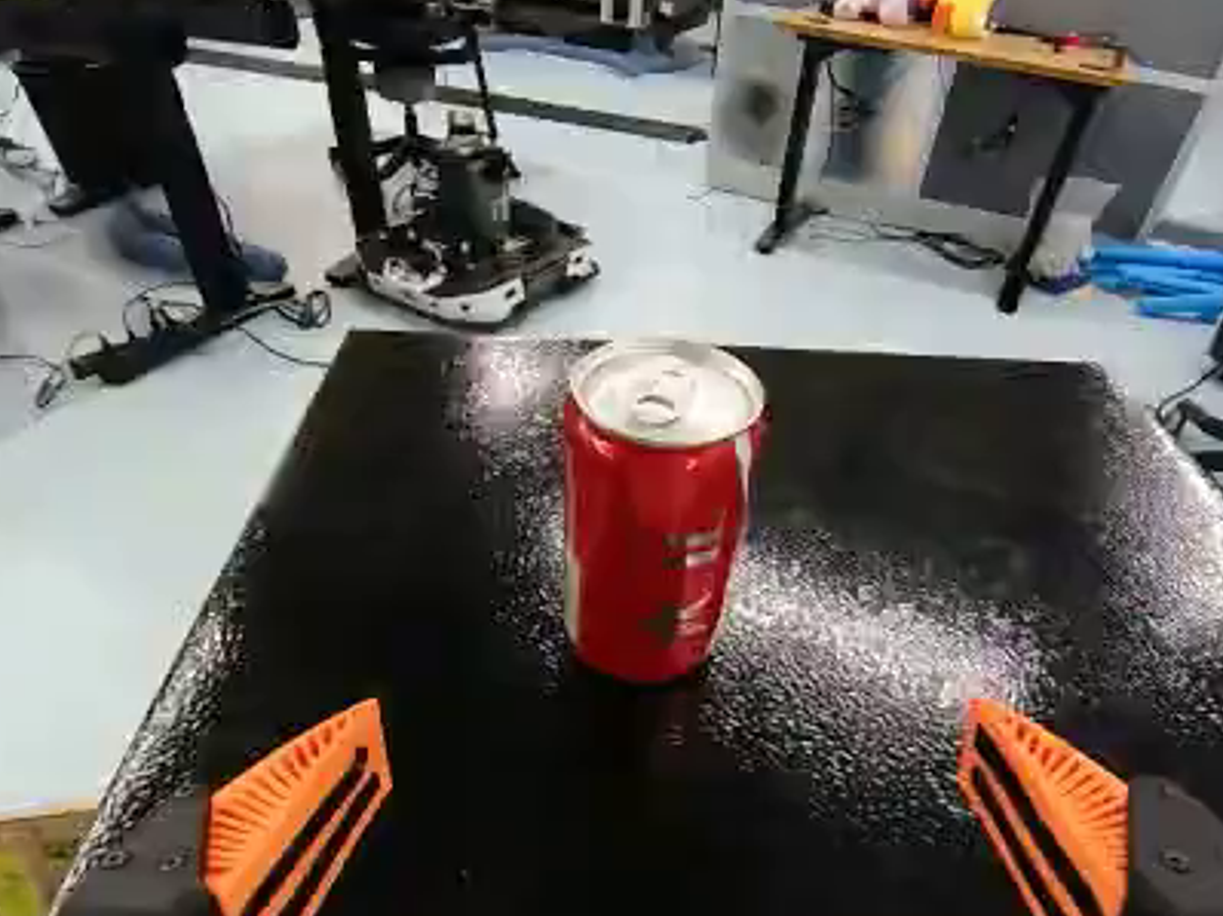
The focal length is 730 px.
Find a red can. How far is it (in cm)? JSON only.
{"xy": [663, 510], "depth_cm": 20.9}
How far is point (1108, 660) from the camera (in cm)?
28.7
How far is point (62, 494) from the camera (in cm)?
144.2
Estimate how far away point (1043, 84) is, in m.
2.46
